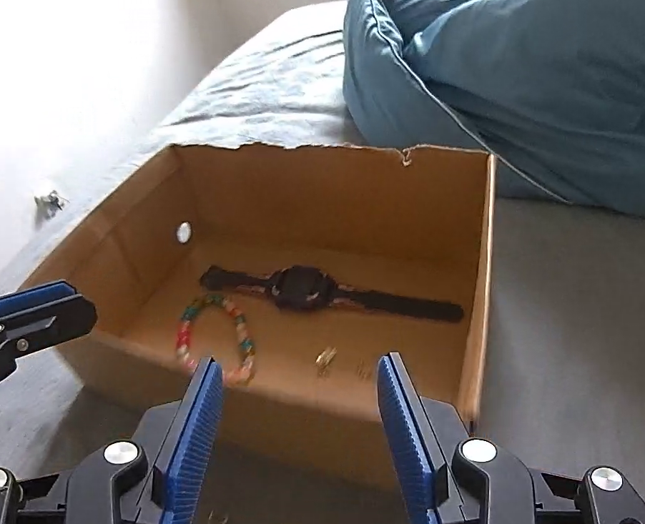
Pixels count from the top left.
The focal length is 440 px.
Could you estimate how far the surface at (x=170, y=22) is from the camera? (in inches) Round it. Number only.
61

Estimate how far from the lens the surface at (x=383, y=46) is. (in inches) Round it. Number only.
18

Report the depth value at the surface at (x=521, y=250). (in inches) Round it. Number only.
15

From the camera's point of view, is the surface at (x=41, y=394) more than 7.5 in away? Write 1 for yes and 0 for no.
1

